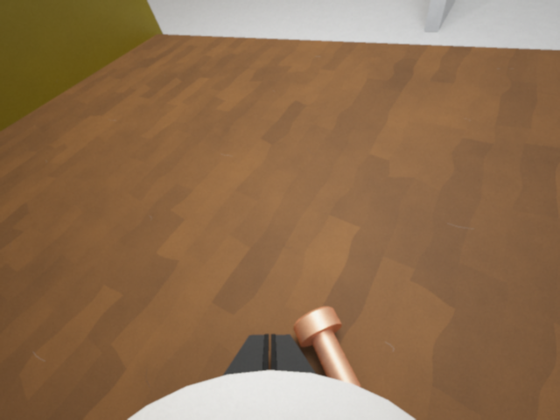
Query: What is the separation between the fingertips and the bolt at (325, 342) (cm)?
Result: 2.7
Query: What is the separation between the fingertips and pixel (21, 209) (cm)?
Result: 28.6
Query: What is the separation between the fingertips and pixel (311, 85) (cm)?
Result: 26.6
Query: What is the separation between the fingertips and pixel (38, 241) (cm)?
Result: 22.7
